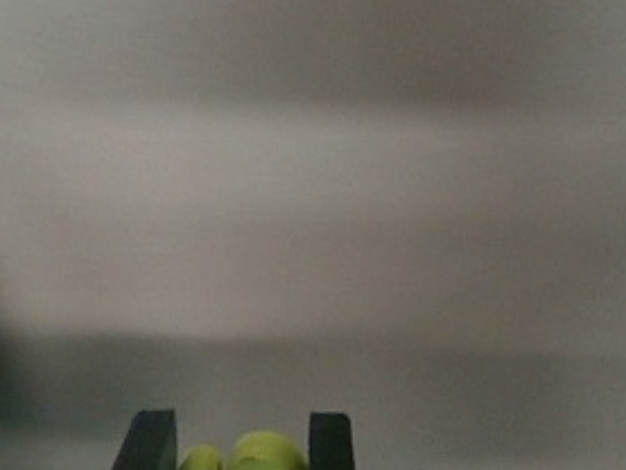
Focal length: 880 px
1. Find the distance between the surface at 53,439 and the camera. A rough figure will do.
Roughly 209 millimeters.
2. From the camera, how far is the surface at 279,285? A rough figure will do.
Roughly 191 millimeters.
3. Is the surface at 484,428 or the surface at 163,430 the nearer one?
The surface at 163,430.
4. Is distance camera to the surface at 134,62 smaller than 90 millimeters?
Nope.
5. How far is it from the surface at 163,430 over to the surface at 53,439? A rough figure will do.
Roughly 63 millimeters.
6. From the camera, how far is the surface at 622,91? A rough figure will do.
Roughly 169 millimeters.
